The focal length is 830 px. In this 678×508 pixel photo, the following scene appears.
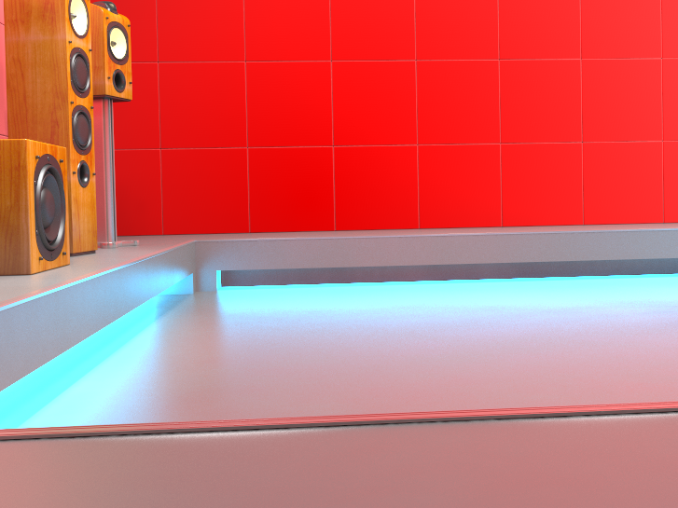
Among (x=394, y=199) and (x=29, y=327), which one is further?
(x=394, y=199)

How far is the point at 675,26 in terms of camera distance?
16.0 feet

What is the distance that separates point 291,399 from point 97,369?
66cm

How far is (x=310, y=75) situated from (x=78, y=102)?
2.01 meters

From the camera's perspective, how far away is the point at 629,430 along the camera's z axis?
63cm

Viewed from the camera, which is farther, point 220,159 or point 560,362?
point 220,159

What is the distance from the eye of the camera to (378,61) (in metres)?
4.83

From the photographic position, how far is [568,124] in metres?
4.89

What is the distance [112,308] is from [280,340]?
20.4 inches

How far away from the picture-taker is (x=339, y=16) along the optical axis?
4802 millimetres

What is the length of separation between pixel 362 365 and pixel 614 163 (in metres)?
3.30

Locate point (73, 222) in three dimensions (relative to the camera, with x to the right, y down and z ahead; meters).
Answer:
(-0.94, -0.11, 2.99)

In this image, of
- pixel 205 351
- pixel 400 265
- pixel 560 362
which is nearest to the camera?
pixel 560 362

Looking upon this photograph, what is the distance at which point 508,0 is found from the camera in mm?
4830

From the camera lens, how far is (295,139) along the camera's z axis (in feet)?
15.9

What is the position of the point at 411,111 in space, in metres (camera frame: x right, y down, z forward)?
(0.43, -0.84, 4.85)

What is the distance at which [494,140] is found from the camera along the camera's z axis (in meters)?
4.88

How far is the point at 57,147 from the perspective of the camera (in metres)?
2.47

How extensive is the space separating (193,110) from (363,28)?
43.3 inches

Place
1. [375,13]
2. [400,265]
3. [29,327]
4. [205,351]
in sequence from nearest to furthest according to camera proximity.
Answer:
[29,327] < [205,351] < [400,265] < [375,13]

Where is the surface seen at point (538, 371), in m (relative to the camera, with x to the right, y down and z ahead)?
(0.49, 0.29, 2.03)

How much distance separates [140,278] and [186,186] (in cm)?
214

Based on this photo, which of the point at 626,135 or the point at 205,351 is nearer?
the point at 205,351
